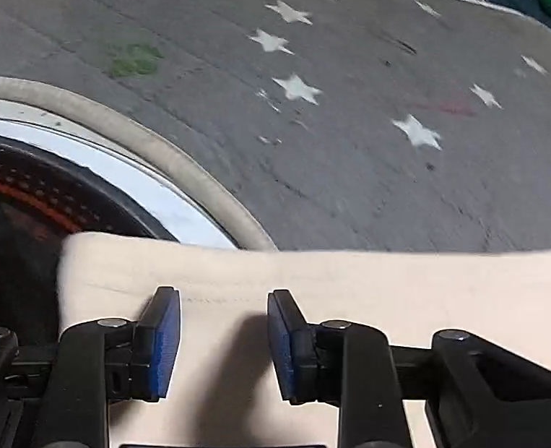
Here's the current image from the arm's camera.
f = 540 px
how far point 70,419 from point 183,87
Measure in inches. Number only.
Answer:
8
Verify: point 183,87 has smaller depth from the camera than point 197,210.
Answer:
No.
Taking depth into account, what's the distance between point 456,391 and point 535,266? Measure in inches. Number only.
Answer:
7
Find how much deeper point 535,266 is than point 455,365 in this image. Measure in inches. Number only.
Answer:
5
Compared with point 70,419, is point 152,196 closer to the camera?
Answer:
No.
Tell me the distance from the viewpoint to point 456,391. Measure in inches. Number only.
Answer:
3
